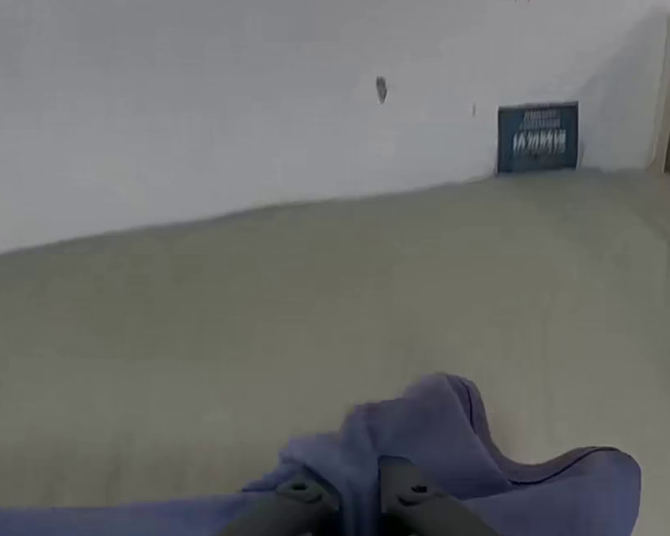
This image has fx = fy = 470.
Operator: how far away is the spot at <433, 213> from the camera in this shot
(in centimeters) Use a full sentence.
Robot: From the viewpoint of this photo, the spot at <433, 213> is 79.6cm away.
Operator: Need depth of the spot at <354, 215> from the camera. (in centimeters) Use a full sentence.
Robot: The spot at <354, 215> has a depth from the camera of 82.7cm.
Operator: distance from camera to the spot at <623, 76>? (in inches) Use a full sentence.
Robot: The spot at <623, 76> sits 30.6in from the camera.
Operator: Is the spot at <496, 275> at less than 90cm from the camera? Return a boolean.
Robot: true
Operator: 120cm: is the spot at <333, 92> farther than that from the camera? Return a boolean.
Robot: false
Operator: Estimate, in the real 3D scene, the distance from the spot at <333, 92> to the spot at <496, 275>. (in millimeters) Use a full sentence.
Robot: The vector from the spot at <333, 92> to the spot at <496, 275> has a length of 437mm.
